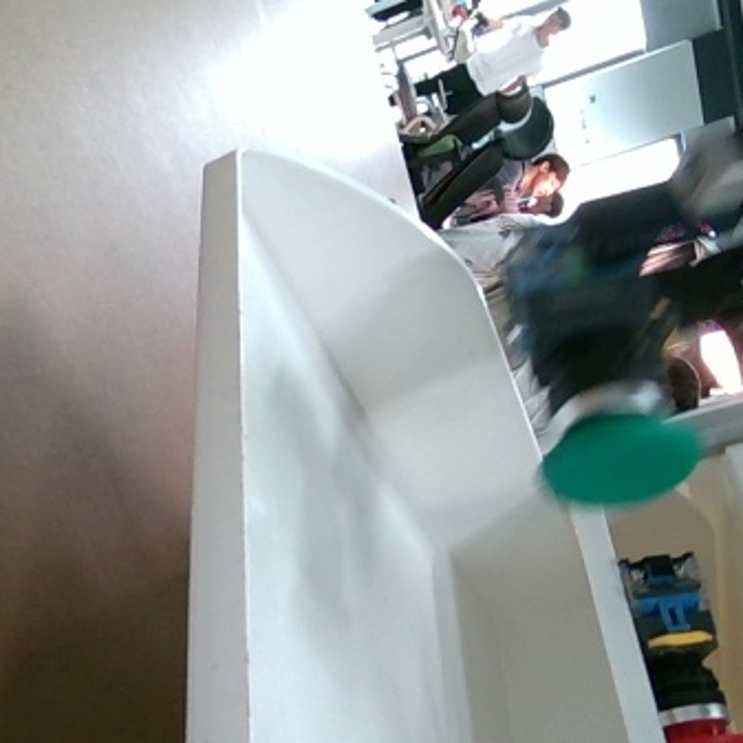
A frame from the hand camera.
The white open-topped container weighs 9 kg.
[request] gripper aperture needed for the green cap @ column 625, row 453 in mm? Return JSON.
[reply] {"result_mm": 47}
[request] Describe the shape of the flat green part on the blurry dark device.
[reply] It is a round disc, seen at an angle so it looks oval.
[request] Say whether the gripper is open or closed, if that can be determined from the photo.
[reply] It can't be determined, because no gripper fingers or jaws can be clearly made out.
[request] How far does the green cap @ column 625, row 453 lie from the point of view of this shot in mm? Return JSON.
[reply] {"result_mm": 262}
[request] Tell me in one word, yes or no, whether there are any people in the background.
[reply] Yes
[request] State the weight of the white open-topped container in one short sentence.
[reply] The white open-topped container weighs 9 kg.
